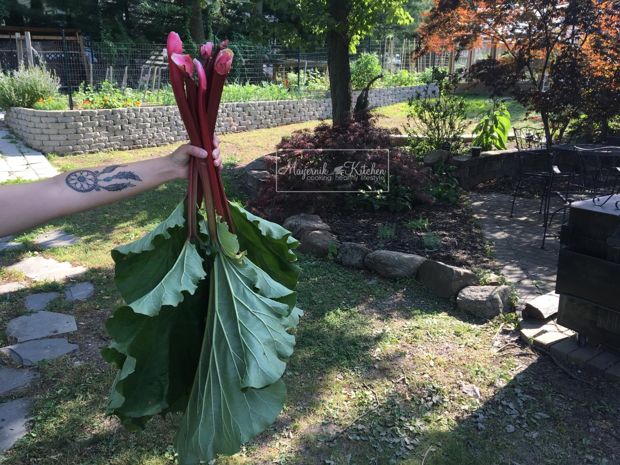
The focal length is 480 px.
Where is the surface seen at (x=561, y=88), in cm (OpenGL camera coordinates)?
(380, 217, -723)

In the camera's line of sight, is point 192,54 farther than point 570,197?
Yes

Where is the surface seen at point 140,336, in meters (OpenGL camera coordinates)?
(-0.52, -0.32, -1.47)

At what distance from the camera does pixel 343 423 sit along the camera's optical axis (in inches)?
108

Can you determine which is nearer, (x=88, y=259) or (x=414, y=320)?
(x=414, y=320)

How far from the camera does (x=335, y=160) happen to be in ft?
20.3

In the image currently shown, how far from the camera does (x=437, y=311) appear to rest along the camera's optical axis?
4020mm

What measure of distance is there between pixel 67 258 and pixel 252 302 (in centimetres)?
413

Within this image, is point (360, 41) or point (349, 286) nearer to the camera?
point (349, 286)

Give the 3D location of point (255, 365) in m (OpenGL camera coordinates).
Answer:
(-0.17, -0.41, -1.46)

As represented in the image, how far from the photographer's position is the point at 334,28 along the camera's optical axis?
7535mm

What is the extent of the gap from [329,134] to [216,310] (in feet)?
16.7

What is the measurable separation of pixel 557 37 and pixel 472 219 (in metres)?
3.76

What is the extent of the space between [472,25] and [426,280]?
19.1 feet

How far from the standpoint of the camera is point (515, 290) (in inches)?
166

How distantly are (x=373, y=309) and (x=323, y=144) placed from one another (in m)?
2.89

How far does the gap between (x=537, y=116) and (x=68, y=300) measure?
43.2 ft

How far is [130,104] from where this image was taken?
10.4 m

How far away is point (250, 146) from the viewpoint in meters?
10.6

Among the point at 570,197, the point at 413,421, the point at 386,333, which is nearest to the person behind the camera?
the point at 413,421

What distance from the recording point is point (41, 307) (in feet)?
12.9

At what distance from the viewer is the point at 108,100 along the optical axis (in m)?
9.99

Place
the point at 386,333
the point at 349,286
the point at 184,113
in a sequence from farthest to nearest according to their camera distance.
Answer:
the point at 349,286, the point at 386,333, the point at 184,113
